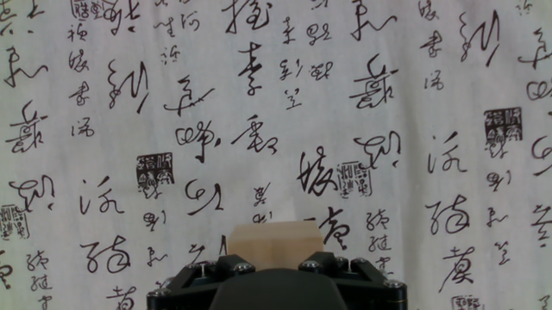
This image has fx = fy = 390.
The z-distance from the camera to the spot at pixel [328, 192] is 34 centimeters.
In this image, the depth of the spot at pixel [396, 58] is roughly 33 centimeters.
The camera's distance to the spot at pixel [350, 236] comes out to 34 centimeters.
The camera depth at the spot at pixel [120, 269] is 35 centimeters.
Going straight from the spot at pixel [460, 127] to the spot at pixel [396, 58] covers 8 centimeters.
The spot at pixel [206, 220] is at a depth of 34 centimeters.
